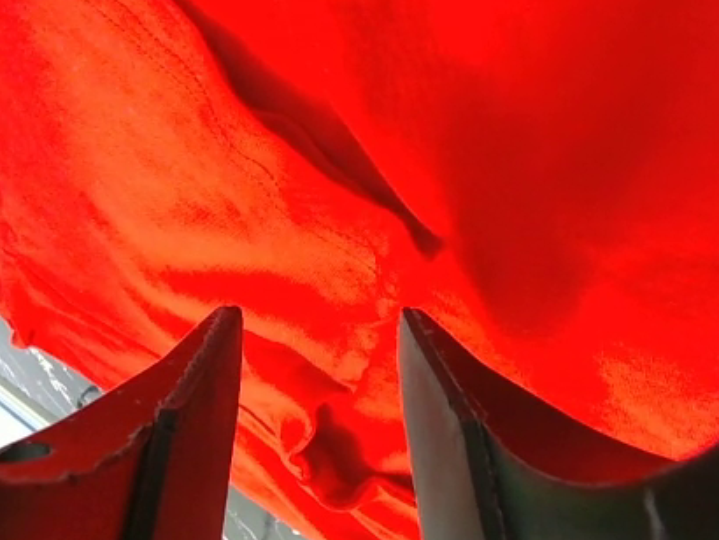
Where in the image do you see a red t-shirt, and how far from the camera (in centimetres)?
(548, 65), 11.2 centimeters
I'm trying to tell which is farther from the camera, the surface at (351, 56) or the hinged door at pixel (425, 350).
Can't see any hinged door.
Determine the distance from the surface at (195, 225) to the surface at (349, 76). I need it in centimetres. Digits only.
9.0
